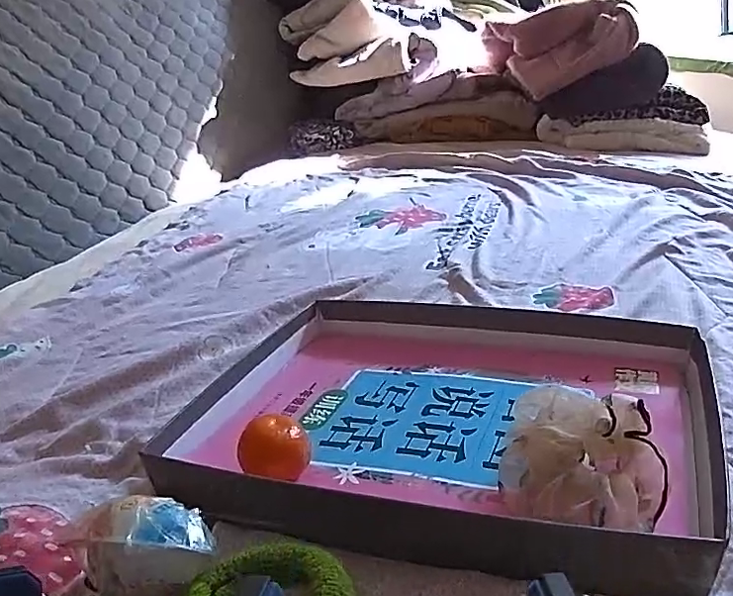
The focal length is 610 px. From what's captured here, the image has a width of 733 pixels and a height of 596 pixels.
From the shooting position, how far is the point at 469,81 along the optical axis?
4.485 feet

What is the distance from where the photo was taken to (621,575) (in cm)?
21.8

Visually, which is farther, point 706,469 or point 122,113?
point 122,113

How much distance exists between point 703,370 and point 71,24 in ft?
3.630

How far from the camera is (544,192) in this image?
0.826 m

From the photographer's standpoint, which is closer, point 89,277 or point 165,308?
point 165,308

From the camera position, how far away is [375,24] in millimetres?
1363

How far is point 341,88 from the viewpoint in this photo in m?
1.478

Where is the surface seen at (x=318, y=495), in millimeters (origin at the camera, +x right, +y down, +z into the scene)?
(-23, 90, 268)

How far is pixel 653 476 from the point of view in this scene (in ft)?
0.802

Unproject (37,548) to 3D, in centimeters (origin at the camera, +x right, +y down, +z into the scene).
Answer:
(-18.7, 12.8, 28.2)

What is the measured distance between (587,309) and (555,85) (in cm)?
87.2

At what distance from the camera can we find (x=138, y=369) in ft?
1.516

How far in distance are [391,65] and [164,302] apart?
3.099 feet

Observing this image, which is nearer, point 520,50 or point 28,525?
point 28,525

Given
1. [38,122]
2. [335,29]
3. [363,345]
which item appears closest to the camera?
[363,345]

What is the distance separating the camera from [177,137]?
118.0 centimetres

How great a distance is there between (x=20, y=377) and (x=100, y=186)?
590 mm

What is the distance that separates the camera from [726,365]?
39.0cm

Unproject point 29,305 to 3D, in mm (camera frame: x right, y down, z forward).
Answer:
(-423, -11, 684)

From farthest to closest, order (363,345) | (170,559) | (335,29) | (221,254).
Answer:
(335,29) → (221,254) → (363,345) → (170,559)

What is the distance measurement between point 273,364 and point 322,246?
0.924ft

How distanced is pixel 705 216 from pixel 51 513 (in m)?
0.753
